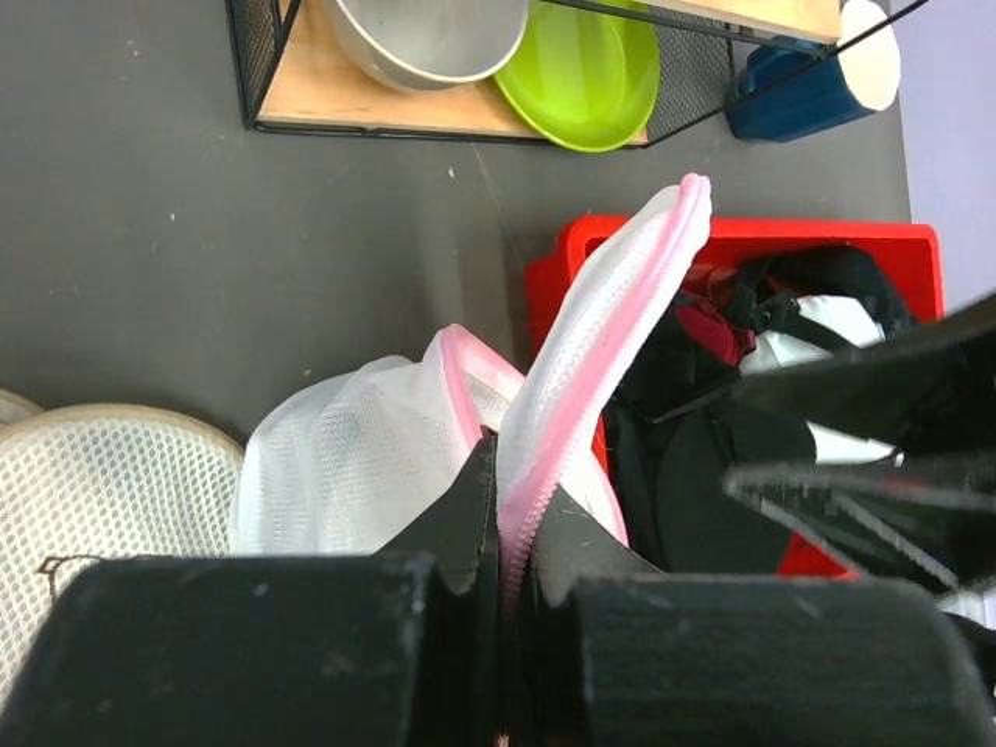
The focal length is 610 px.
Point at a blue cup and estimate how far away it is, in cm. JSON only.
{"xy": [848, 86], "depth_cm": 43.8}
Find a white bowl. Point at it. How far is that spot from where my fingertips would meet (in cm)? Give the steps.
Where the fingertips would meet: at (510, 452), depth ≈ 14.9 cm
White bowl: at (413, 45), depth ≈ 35.8 cm
Ahead = object depth - fingertip depth = 35.8 - 14.9 = 20.9 cm
Right of the fingertips ≈ -5.6 cm
Down from the fingertips ≈ -21.4 cm
Straight-line distance = √(ahead² + right² + down²) = √(20.9² + (-5.6)² + (-21.4)²) = 30.4 cm
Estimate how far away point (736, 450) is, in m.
0.387
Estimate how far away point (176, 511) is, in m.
0.298
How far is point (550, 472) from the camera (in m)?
0.097
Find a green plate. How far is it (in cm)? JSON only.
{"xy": [582, 77], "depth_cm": 43.1}
